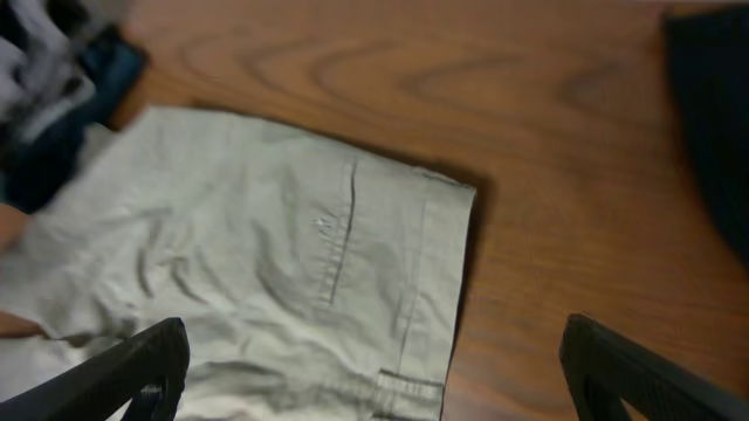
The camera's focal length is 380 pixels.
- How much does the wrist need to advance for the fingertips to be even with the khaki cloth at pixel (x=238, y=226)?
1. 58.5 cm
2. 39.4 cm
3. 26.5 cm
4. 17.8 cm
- 3.
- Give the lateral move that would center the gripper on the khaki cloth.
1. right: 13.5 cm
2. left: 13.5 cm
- 2.
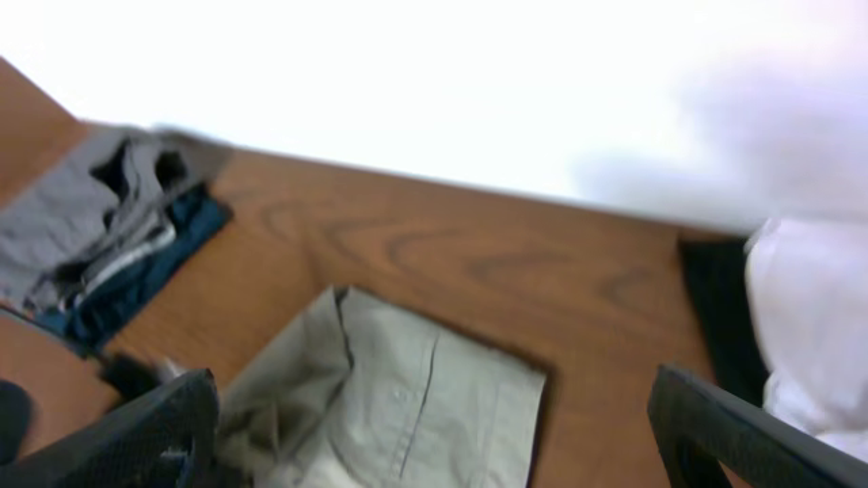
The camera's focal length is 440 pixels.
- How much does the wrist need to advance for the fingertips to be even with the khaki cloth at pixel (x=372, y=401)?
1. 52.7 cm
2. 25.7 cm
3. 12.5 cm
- 2.
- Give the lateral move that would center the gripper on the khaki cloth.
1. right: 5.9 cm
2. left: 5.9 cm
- 2.
